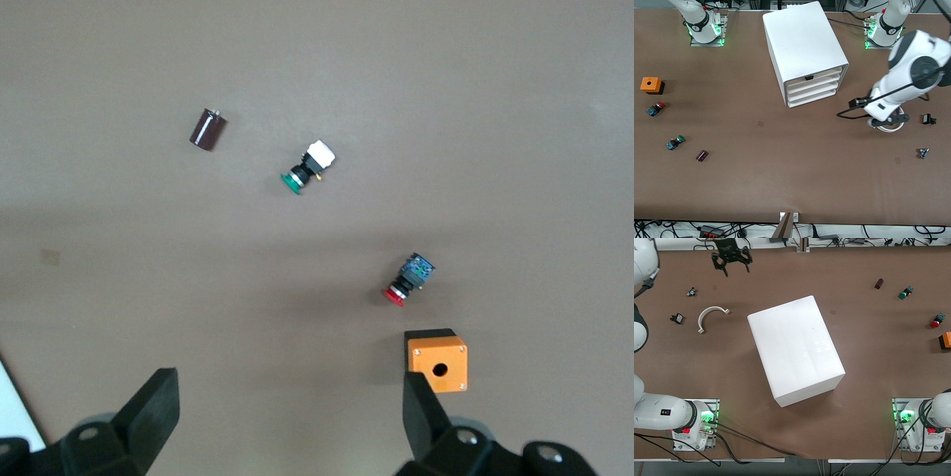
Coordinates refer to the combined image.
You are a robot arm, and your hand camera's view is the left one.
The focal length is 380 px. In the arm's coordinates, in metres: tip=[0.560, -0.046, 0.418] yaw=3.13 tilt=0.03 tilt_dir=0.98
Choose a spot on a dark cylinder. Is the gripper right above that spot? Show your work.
Dark cylinder: pixel (207, 127)
Where the gripper would land: (314, 240)
Gap right in the picture ≈ -0.144 m
Gap up in the picture ≈ 0.162 m
Picture right, in the arm's axes = (cos(yaw), sin(yaw)) = (cos(3.13), sin(3.13)) = (-1.000, 0.012)
Picture up, in the arm's axes = (-sin(yaw), cos(yaw)) = (-0.012, -1.000)
Move = gap right * picture right + gap up * picture up = -0.144 * (-1.000, 0.012) + 0.162 * (-0.012, -1.000) = (0.142, -0.164) m
New position = tip + move = (0.560, -0.046) + (0.142, -0.164) = (0.702, -0.210) m
Distance to move = sqrt(0.142^2 + (-0.164)^2) = 0.217 m
Lined up (within 0.02 m)? 0.217 >= 0.02, so no
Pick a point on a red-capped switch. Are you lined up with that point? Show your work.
Red-capped switch: pixel (408, 278)
Where the gripper would land: (314, 240)
Gap right in the picture ≈ 0.139 m
Gap up in the picture ≈ -0.053 m
Picture right, in the arm's axes = (cos(yaw), sin(yaw)) = (cos(3.13), sin(3.13)) = (-1.000, 0.012)
Picture up, in the arm's axes = (-sin(yaw), cos(yaw)) = (-0.012, -1.000)
Move = gap right * picture right + gap up * picture up = 0.139 * (-1.000, 0.012) + (-0.053) * (-0.012, -1.000) = (-0.138, 0.055) m
New position = tip + move = (0.560, -0.046) + (-0.138, 0.055) = (0.422, 0.009) m
Distance to move = sqrt((-0.138)^2 + 0.055^2) = 0.149 m
Lined up (within 0.02 m)? 0.149 >= 0.02, so no
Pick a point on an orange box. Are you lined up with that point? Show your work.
Orange box: pixel (438, 359)
Where the gripper would land: (314, 240)
Gap right in the picture ≈ 0.177 m
Gap up in the picture ≈ -0.165 m
Picture right, in the arm's axes = (cos(yaw), sin(yaw)) = (cos(3.13), sin(3.13)) = (-1.000, 0.012)
Picture up, in the arm's axes = (-sin(yaw), cos(yaw)) = (-0.012, -1.000)
Move = gap right * picture right + gap up * picture up = 0.177 * (-1.000, 0.012) + (-0.165) * (-0.012, -1.000) = (-0.175, 0.167) m
New position = tip + move = (0.560, -0.046) + (-0.175, 0.167) = (0.385, 0.121) m
Distance to move = sqrt((-0.175)^2 + 0.167^2) = 0.242 m
Lined up (within 0.02 m)? 0.242 >= 0.02, so no
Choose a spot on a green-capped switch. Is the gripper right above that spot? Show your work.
Green-capped switch: pixel (305, 166)
Where the gripper would land: (314, 240)
Gap right in the picture ≈ -0.007 m
Gap up in the picture ≈ 0.109 m
Picture right, in the arm's axes = (cos(yaw), sin(yaw)) = (cos(3.13), sin(3.13)) = (-1.000, 0.012)
Picture up, in the arm's axes = (-sin(yaw), cos(yaw)) = (-0.012, -1.000)
Move = gap right * picture right + gap up * picture up = -0.007 * (-1.000, 0.012) + 0.109 * (-0.012, -1.000) = (0.006, -0.109) m
New position = tip + move = (0.560, -0.046) + (0.006, -0.109) = (0.566, -0.155) m
Distance to move = sqrt(0.006^2 + (-0.109)^2) = 0.109 m
Lined up (within 0.02 m)? 0.109 >= 0.02, so no
